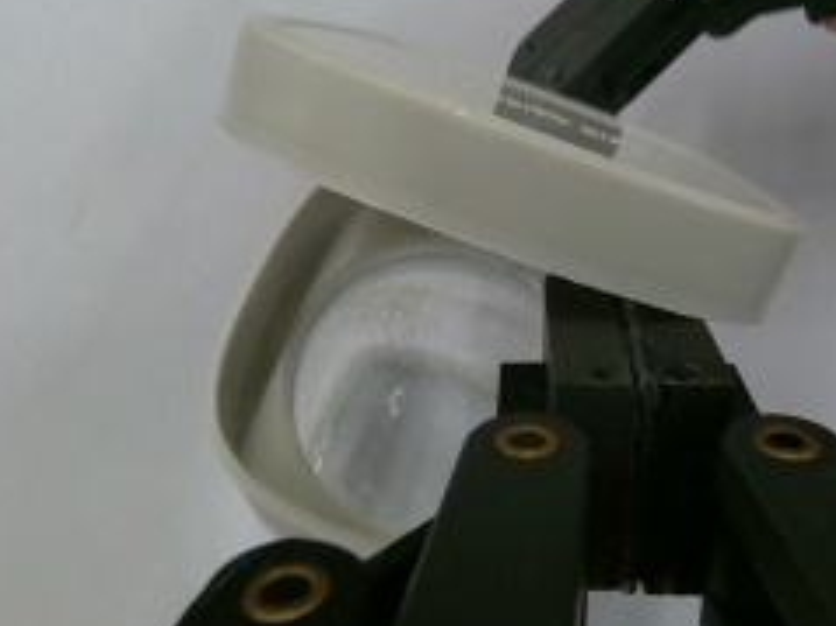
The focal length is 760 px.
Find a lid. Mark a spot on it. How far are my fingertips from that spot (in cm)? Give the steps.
Where the fingertips would meet: at (599, 325), depth ≈ 11.2 cm
Lid: at (491, 155), depth ≈ 8.7 cm
Forward = object depth - fingertip depth = 8.7 - 11.2 = -2.5 cm
Right of the fingertips ≈ -1.4 cm
Down from the fingertips ≈ -2.0 cm
Straight-line distance = √(forward² + right² + down²) = √((-2.5)² + (-1.4)² + (-2.0)²) = 3.5 cm
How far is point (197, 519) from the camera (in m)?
0.205
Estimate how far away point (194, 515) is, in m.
0.205
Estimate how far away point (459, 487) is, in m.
0.070
